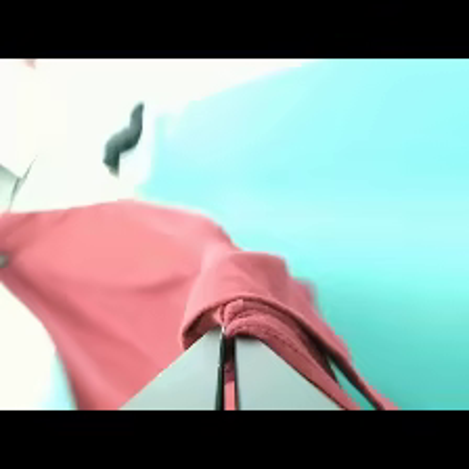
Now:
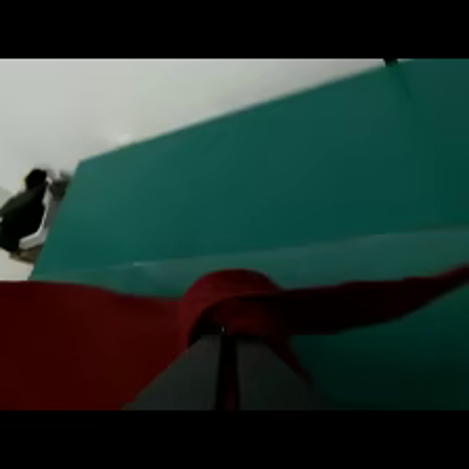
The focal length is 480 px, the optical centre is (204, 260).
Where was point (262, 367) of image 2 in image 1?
on the gripper
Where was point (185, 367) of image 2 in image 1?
on the gripper
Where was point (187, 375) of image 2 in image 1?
on the gripper
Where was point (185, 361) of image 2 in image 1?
on the gripper
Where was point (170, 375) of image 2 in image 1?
on the gripper
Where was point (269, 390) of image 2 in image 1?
on the gripper
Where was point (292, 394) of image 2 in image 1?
on the gripper
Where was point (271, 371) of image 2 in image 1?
on the gripper
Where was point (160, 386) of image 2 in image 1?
on the gripper
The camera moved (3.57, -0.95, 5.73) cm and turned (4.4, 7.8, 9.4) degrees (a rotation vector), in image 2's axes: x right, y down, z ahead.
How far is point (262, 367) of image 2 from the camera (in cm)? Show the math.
Same point in image 1: it moves with the camera, so can't triangulate
Depth ≈ 15.1 cm
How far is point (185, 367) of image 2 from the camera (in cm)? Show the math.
Same point in image 1: it moves with the camera, so can't triangulate
Depth ≈ 15.2 cm
